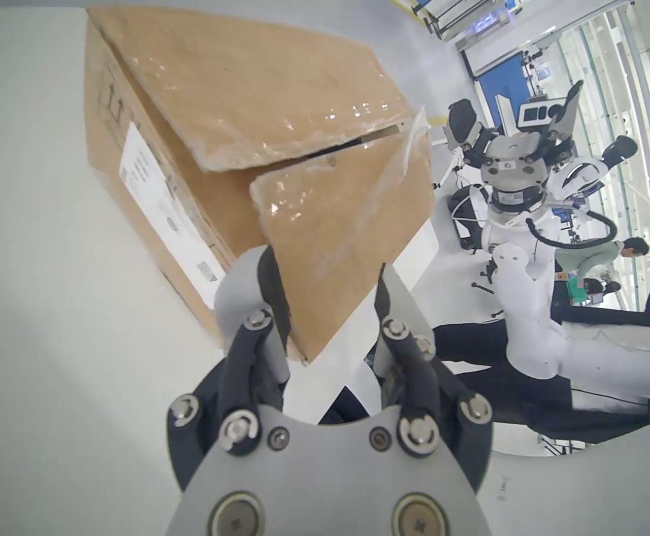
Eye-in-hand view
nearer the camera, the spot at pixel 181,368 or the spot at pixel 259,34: the spot at pixel 259,34
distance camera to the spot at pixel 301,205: 15 cm
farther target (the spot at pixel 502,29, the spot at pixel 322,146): the spot at pixel 502,29
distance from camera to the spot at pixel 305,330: 16 cm
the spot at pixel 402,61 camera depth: 239 cm
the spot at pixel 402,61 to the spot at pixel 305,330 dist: 320 cm
